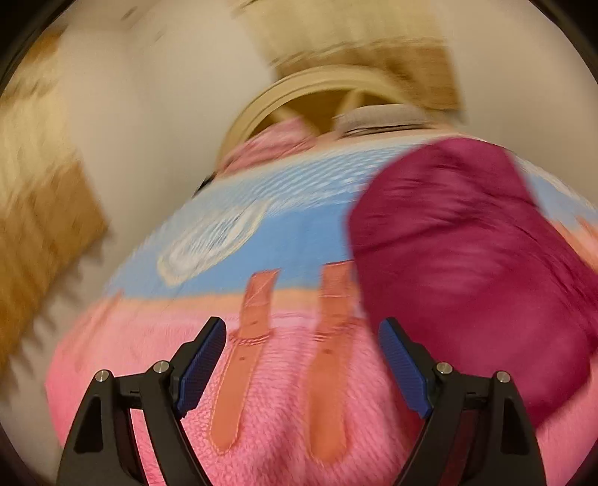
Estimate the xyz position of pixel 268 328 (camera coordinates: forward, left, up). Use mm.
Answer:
(273, 40, -88)

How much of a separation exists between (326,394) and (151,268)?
56.2 centimetres

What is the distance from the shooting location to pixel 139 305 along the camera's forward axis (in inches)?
15.53

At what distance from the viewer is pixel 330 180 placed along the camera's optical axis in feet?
2.135

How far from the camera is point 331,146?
1.133 metres

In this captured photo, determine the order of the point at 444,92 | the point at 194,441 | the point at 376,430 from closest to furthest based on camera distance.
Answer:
the point at 376,430
the point at 194,441
the point at 444,92

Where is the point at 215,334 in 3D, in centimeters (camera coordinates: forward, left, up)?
(9.7, 3.9, -3.5)

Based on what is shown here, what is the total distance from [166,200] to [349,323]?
2.059 metres

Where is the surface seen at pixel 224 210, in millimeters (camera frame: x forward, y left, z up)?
(724, 254, 154)

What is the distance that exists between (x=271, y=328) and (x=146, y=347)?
0.218m

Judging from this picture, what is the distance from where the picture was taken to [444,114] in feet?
4.131

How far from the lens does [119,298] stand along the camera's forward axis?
17.80 inches

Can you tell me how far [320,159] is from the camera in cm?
92.9

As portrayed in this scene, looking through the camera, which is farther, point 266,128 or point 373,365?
point 266,128

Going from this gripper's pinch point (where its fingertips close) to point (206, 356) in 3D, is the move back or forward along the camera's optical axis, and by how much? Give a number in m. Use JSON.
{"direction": "back", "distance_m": 0.046}

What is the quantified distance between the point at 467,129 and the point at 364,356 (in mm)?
2002

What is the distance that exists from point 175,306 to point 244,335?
6.90 inches

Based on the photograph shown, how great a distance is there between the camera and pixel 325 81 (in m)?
1.267

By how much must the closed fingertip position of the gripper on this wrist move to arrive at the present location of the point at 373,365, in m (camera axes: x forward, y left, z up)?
(0.059, -0.067, -0.065)

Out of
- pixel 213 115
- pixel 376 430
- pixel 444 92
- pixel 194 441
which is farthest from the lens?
pixel 213 115

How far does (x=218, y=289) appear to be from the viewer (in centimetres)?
36.9

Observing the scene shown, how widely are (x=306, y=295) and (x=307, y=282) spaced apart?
26 millimetres

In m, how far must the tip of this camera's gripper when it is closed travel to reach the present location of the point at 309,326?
0.137

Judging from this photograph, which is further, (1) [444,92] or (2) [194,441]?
(1) [444,92]

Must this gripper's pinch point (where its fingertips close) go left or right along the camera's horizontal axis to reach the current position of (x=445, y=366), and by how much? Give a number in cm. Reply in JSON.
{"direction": "right", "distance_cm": 5.4}

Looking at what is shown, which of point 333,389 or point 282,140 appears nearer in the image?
point 333,389

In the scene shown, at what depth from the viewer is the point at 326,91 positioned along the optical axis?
131.2 cm
